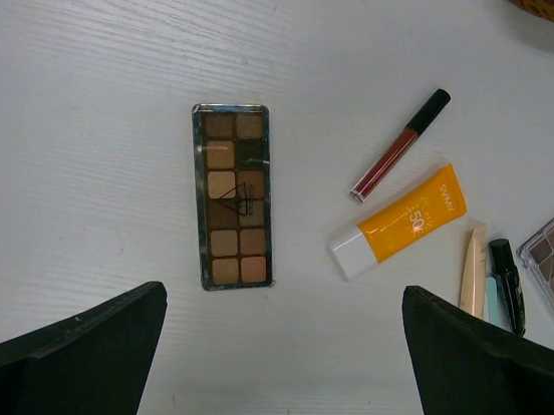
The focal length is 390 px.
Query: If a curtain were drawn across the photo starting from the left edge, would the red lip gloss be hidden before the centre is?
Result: no
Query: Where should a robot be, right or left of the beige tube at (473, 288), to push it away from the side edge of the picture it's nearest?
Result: right
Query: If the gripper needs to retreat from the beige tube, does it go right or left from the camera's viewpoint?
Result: left
